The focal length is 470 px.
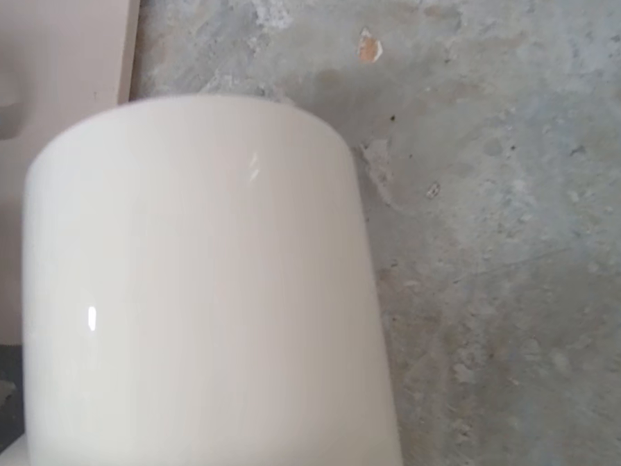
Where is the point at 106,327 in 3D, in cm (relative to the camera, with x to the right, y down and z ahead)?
(-3.8, 1.6, 8.1)

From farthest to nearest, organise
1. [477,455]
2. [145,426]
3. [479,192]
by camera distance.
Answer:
1. [479,192]
2. [477,455]
3. [145,426]

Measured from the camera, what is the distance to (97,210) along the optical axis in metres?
0.088

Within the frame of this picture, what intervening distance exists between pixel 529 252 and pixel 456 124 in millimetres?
45

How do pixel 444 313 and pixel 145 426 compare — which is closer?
pixel 145 426

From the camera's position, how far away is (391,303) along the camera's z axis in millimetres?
153

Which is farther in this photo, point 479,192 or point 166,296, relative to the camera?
point 479,192

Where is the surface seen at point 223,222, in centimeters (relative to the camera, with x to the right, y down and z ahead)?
(-1.7, -0.1, 8.8)

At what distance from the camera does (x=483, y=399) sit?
138 millimetres

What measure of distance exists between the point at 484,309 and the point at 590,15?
0.089 metres

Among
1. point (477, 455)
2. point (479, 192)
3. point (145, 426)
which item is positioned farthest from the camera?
point (479, 192)

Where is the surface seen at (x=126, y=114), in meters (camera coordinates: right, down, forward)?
(-0.036, -0.021, 0.092)

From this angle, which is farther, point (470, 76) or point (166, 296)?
point (470, 76)

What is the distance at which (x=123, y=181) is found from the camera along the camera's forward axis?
89 millimetres

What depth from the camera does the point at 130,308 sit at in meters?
0.081

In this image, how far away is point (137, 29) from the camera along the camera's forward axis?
0.710 feet

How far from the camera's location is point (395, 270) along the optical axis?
0.512 feet

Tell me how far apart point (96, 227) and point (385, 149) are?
108 millimetres

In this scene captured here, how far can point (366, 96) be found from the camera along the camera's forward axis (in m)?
0.178

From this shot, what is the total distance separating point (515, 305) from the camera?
5.70 inches

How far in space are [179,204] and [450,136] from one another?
0.349ft

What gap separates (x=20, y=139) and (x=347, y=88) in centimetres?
15.2

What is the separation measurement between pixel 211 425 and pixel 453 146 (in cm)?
12.1
